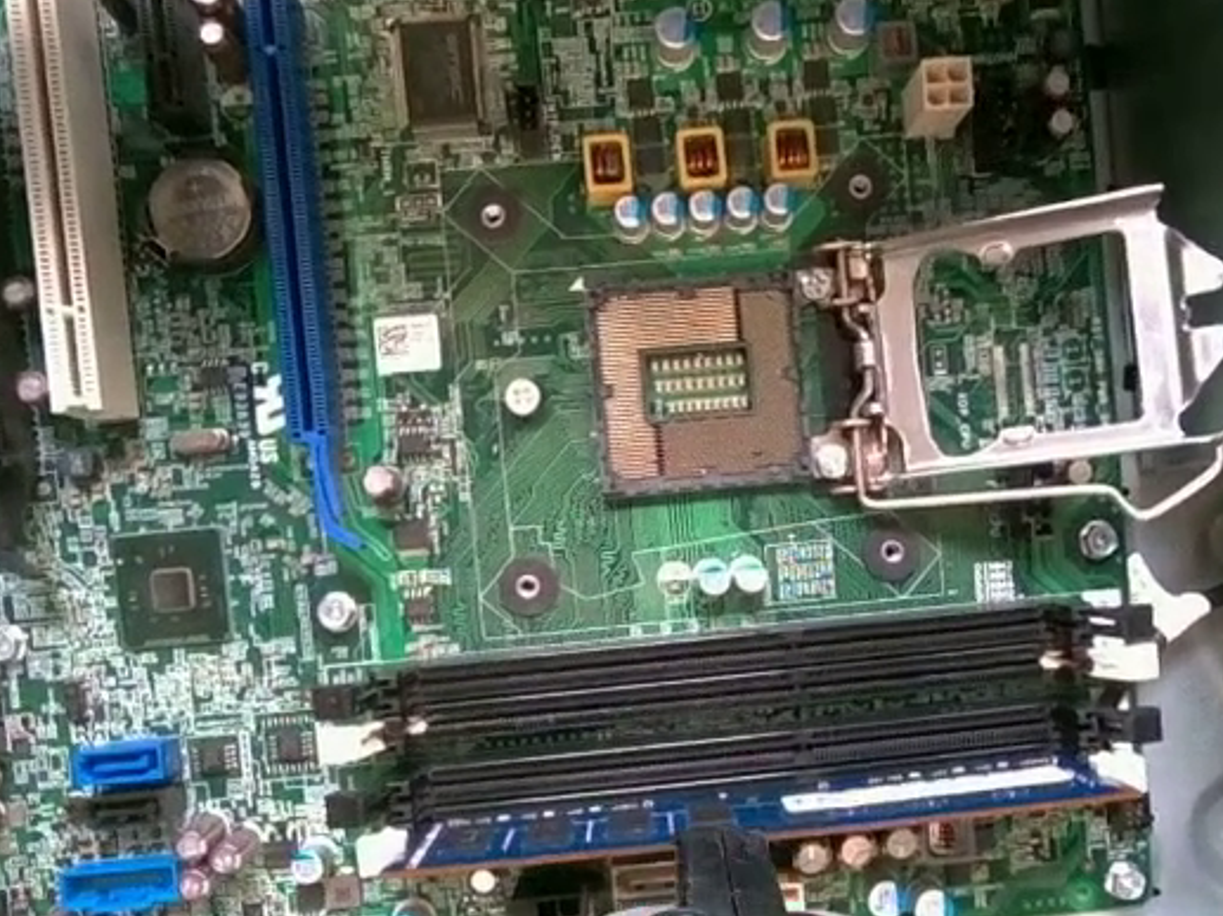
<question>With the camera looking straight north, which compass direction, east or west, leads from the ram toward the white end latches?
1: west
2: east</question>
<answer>2</answer>
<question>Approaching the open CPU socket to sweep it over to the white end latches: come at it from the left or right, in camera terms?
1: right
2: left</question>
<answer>2</answer>
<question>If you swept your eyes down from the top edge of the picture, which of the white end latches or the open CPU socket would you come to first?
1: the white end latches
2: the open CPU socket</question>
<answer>2</answer>
